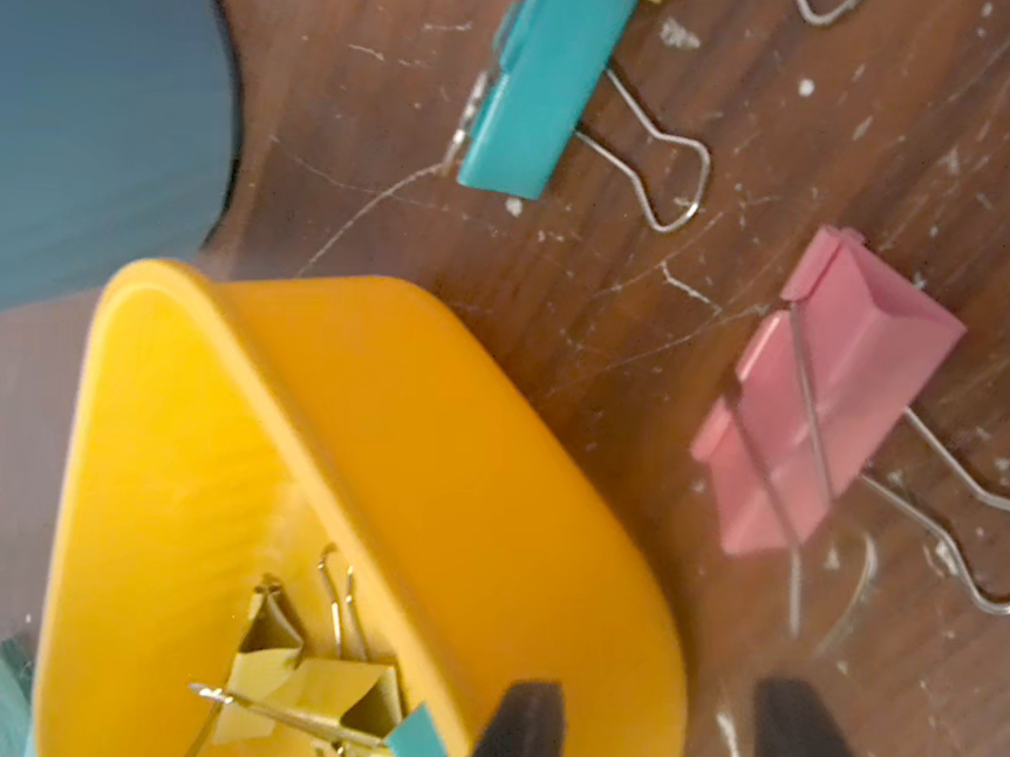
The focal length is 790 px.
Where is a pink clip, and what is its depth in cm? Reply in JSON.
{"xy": [879, 331], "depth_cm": 12.6}
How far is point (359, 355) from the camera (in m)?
0.163
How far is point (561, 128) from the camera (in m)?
0.174
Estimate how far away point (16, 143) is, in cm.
20.5
